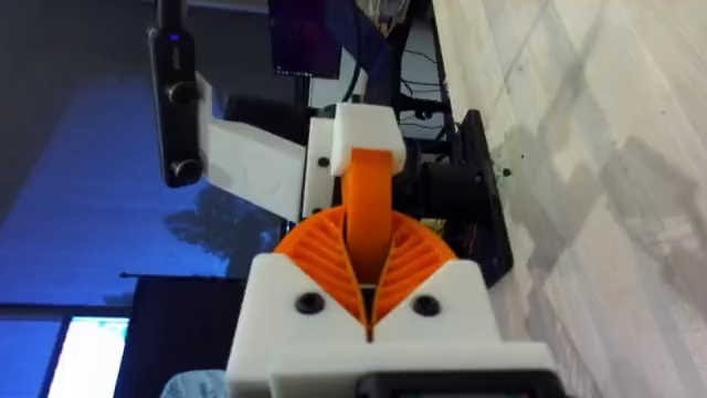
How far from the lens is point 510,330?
0.37 m

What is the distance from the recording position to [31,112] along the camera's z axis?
2548 mm

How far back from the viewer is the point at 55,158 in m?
2.46

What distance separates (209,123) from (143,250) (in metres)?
2.36

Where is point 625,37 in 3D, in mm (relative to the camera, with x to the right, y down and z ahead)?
(171, -100, 258)

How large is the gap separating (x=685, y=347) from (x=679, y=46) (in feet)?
0.52

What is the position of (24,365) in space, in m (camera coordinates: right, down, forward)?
(-1.685, 0.870, 2.039)

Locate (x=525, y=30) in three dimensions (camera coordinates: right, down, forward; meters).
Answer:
(0.158, -0.155, 0.383)

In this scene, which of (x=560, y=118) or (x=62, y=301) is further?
(x=62, y=301)

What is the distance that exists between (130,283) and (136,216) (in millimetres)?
401

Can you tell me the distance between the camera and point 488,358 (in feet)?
0.35

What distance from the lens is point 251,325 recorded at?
12.6 centimetres

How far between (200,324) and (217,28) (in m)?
2.32

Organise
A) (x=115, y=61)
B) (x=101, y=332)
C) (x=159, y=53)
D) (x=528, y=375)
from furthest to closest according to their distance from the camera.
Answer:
(x=115, y=61), (x=101, y=332), (x=159, y=53), (x=528, y=375)

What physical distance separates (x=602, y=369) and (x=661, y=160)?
135mm

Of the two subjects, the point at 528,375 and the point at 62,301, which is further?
the point at 62,301

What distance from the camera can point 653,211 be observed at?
0.745 ft

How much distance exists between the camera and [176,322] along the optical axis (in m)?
1.77

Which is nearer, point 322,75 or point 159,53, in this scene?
point 159,53

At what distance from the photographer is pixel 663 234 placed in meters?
0.22

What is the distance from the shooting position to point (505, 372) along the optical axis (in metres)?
0.10

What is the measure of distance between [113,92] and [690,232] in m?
3.15

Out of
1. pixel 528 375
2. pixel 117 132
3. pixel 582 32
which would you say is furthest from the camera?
pixel 117 132
